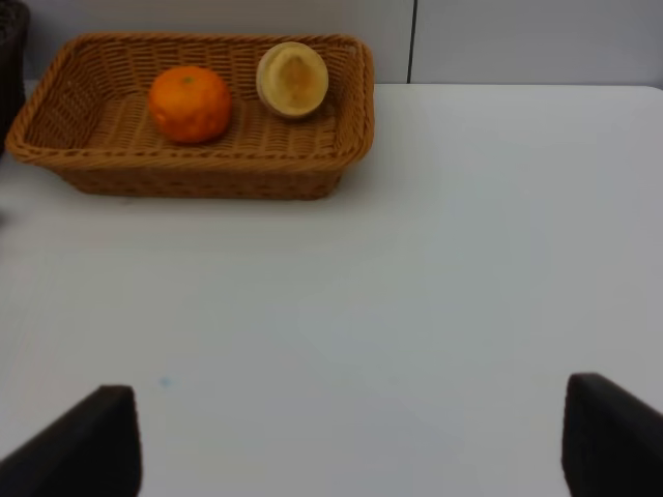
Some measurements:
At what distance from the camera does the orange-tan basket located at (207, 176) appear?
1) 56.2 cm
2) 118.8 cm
1)
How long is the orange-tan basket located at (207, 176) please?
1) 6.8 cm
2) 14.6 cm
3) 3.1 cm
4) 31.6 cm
4)
